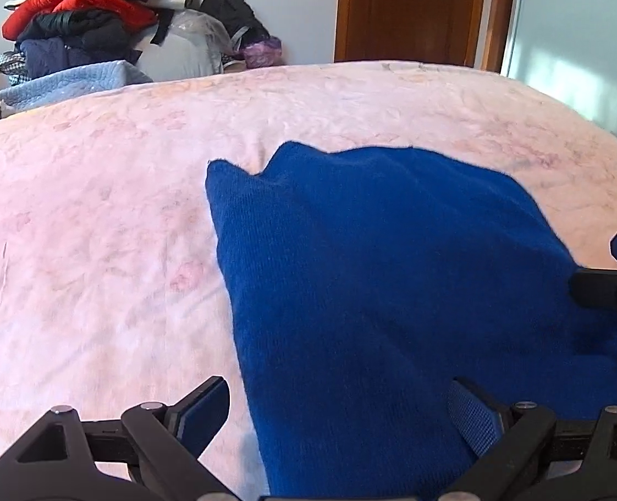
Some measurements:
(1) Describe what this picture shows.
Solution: A blue piece of fabric, apparently a garment, lies on a pink patterned bed in front of a gripper, with piled clothes and a wooden door in the background.
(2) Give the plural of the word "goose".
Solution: The plural of "goose" is "geese".
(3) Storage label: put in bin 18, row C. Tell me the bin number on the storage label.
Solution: The bin number on the label is 18.
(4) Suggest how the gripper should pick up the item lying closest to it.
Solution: Pinch a fold of the fabric and lift gently.
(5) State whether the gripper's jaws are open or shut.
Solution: Open.
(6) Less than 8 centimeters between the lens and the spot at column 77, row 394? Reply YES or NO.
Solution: NO
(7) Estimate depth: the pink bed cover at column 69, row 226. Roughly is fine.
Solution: 29 centimeters
